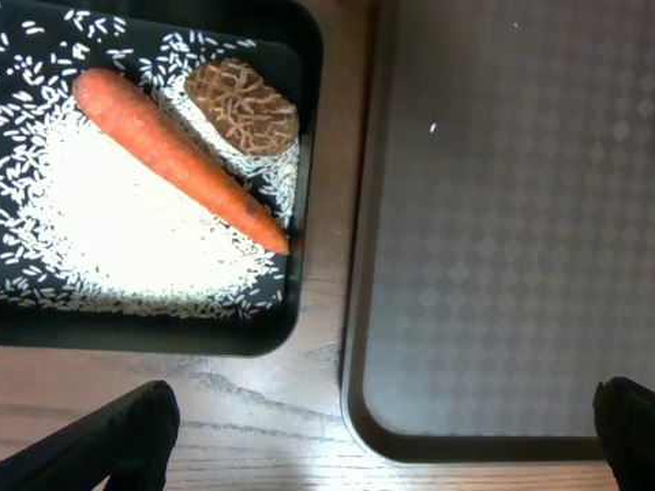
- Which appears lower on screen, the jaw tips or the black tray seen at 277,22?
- The jaw tips
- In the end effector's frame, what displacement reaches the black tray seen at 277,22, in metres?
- Left: 0.062 meters, up: 0.076 meters, forward: 0.206 meters
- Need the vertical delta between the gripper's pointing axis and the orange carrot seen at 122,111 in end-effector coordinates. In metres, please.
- Up: 0.036 meters
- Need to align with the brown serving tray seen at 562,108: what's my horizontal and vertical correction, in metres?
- Right: 0.117 meters, up: 0.025 meters
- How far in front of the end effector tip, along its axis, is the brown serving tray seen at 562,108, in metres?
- 0.235 meters
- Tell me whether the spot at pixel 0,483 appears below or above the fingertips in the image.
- Below
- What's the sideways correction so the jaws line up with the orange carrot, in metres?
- Left: 0.133 meters
